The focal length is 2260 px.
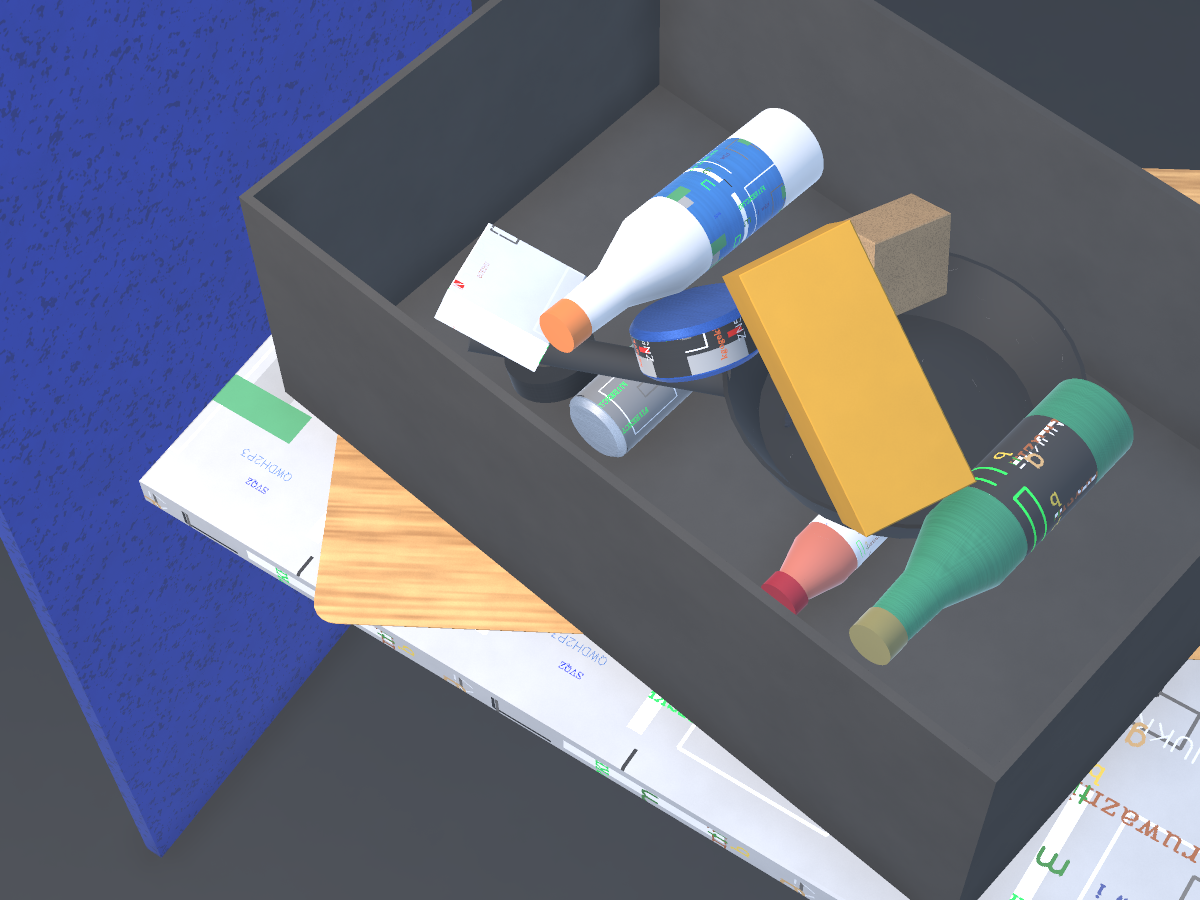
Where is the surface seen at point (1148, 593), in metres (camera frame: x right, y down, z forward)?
(0.368, 0.096, 1.517)

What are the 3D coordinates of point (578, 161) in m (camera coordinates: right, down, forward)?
(-0.016, -0.220, 1.728)

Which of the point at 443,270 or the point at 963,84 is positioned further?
the point at 443,270

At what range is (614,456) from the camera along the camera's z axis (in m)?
1.569

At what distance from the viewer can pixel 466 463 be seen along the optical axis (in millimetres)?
1458

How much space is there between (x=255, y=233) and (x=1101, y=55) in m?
1.795

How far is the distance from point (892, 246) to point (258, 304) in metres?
0.715

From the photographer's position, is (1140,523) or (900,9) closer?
(1140,523)

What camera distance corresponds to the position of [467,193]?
1640 mm

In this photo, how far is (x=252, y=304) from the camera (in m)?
1.988

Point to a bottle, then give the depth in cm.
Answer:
[1000, 512], 134.4 cm

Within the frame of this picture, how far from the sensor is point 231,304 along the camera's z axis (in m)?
1.955

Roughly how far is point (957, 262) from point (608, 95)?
1.059ft

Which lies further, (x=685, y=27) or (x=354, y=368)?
(x=685, y=27)

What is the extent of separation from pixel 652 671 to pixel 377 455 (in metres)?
0.257

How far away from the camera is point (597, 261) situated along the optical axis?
5.497 ft

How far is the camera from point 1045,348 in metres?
1.520

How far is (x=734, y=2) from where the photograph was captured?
1624mm
